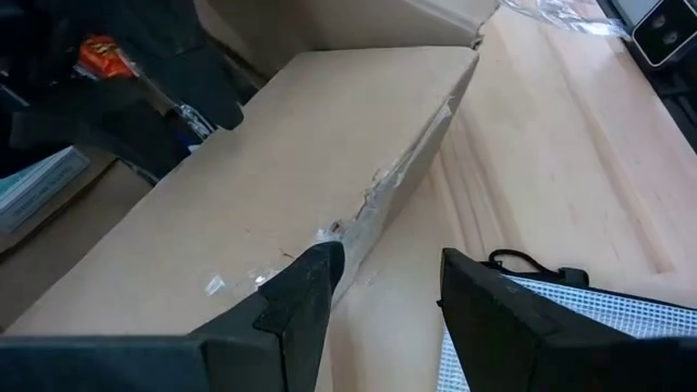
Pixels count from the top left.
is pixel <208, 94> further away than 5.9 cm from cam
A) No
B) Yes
B
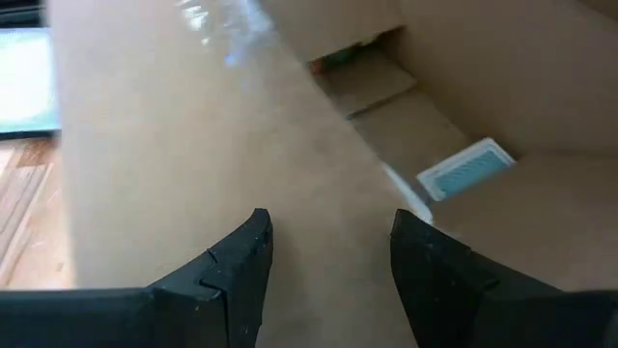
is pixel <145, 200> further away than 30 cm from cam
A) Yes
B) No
B
